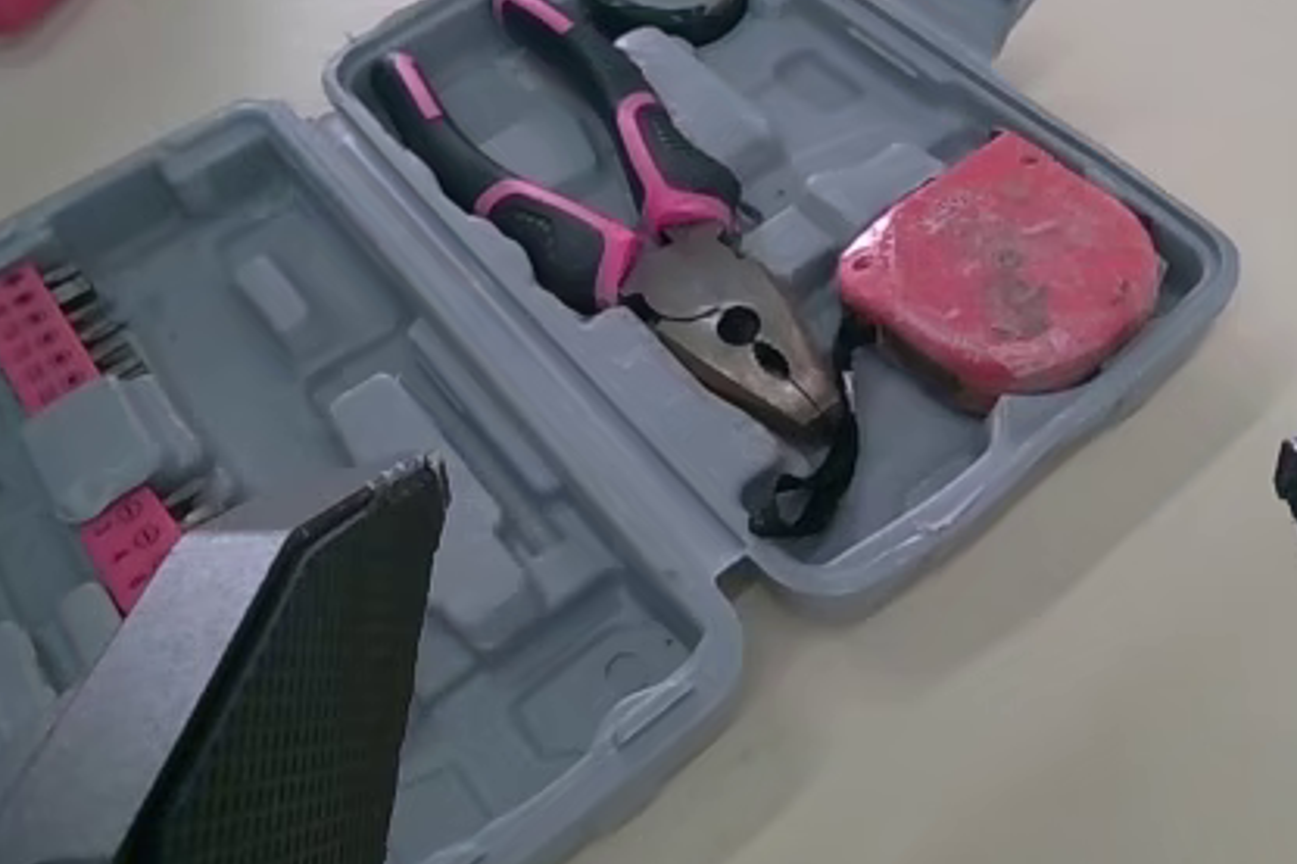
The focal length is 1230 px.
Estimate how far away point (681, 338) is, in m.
0.253
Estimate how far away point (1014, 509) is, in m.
0.244
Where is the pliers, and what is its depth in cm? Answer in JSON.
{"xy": [718, 307], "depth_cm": 25.6}
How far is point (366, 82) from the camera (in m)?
0.312
